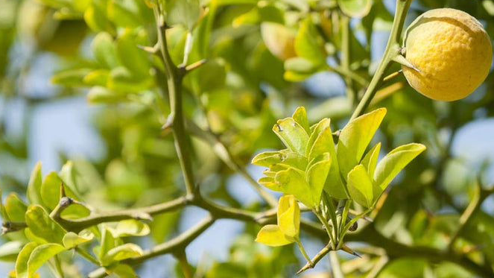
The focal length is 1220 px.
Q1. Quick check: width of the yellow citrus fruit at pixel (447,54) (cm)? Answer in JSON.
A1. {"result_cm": 4.2}

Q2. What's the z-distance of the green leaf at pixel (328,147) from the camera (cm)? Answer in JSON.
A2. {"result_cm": 53.1}

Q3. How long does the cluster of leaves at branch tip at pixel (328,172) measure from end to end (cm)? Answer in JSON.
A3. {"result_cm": 8.2}

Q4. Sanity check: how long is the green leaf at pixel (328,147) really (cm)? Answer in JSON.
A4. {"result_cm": 3.4}

